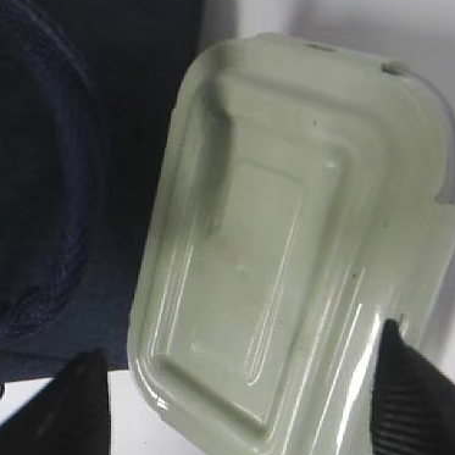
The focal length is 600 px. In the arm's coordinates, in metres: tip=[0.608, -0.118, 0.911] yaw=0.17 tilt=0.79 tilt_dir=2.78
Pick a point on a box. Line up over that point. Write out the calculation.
Box: pixel (293, 284)
Spot straight below the gripper: (396, 336)
Gap right in the image ≈ -0.030 m
Gap up in the image ≈ 0.014 m
Image right, in the arm's axes = (cos(yaw), sin(yaw)) = (cos(0.17), sin(0.17)) = (0.986, 0.169)
Image up, in the arm's axes = (-sin(yaw), cos(yaw)) = (-0.169, 0.986)
Move = gap right × image right + gap up × image up = -0.030 × (0.986, 0.169) + 0.014 × (-0.169, 0.986) = (-0.032, 0.009) m
Goal = tip + move = (0.608, -0.118) + (-0.032, 0.009) = (0.576, -0.109) m
Distance to move = √((-0.032)² + 0.009²) = 0.033 m
Lined up before the move (within 0.02 m)? 0.033 ≥ 0.02, so no
